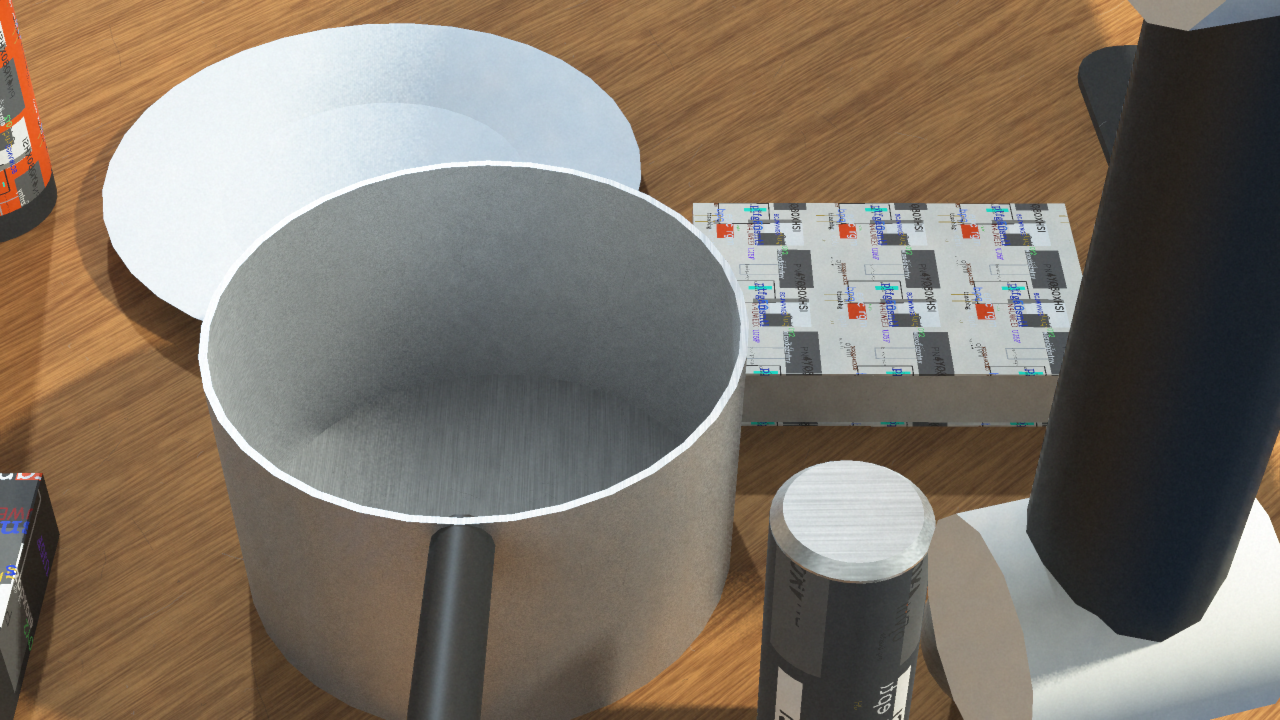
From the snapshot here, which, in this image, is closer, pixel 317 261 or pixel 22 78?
pixel 317 261

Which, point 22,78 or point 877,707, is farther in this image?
point 22,78

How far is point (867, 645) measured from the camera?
25.74 inches

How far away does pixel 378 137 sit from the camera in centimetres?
101.9

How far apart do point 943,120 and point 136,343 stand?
0.416 metres

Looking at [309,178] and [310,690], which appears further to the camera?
[309,178]

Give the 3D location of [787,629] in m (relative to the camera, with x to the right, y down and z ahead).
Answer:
(0.048, 0.087, 0.662)

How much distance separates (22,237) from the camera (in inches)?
38.02

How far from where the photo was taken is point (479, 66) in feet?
3.446

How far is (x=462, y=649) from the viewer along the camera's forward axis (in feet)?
2.029

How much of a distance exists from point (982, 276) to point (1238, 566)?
0.401 m

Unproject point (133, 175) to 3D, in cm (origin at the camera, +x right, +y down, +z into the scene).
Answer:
(-24.3, -8.8, 97.7)

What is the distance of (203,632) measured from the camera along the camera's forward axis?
78.6 cm

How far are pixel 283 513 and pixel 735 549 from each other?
201 millimetres

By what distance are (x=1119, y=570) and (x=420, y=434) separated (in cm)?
43.1

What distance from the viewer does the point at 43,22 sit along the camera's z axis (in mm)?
1103

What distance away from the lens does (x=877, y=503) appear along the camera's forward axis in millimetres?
652
